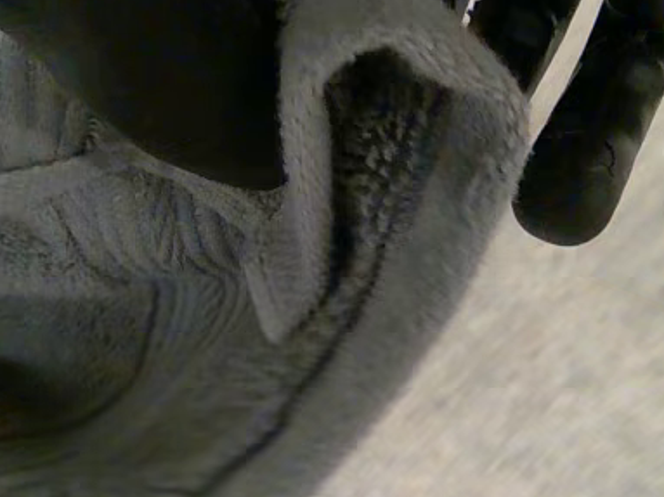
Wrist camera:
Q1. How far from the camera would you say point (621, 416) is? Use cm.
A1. Somewhere near 58 centimeters.

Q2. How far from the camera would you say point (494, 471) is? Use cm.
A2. Somewhere near 63 centimeters.

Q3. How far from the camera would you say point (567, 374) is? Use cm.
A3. Somewhere near 61 centimeters.

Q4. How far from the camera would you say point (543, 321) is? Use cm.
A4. Somewhere near 63 centimeters.

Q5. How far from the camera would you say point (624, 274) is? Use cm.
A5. Somewhere near 60 centimeters.

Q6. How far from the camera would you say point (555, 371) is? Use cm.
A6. Somewhere near 62 centimeters.

